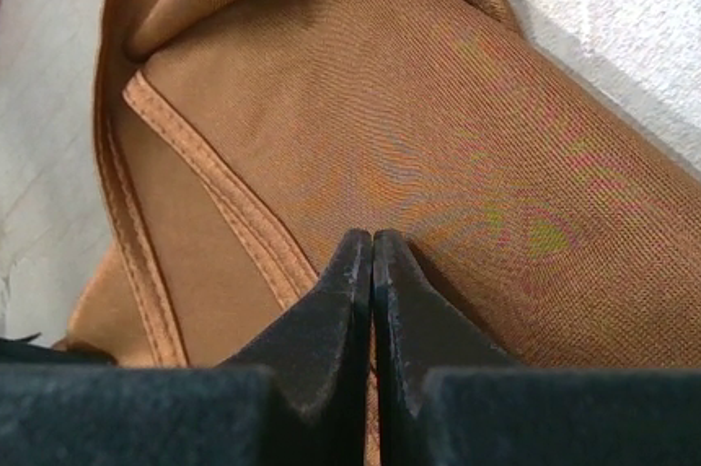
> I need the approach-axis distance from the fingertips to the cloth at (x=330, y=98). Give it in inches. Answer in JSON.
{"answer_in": 1.2}
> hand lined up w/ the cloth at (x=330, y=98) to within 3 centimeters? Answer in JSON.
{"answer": true}
